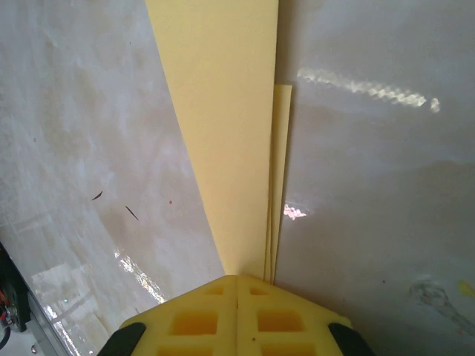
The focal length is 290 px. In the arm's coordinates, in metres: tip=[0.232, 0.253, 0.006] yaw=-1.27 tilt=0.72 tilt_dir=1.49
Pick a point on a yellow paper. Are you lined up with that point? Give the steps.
Yellow paper: pixel (217, 44)
Where the gripper would land if lowered vertically: (240, 290)
Offset right in the image ≈ -0.002 m
Offset up in the image ≈ 0.073 m
Image right, in the arm's axes = (cos(yaw), sin(yaw)) = (cos(-1.27), sin(-1.27)) = (0.296, -0.955)
Image up, in the arm's axes = (-sin(yaw), cos(yaw)) = (0.955, 0.296)
Move = offset right · image right + offset up · image up = -0.002 · (0.296, -0.955) + 0.073 · (0.955, 0.296) = (0.069, 0.024) m
Goal = tip + move = (0.232, 0.253) + (0.069, 0.024) = (0.301, 0.277) m
Distance to move = √(0.069² + 0.024²) = 0.073 m
Lined up (within 0.02 m)? 0.073 ≥ 0.02, so no
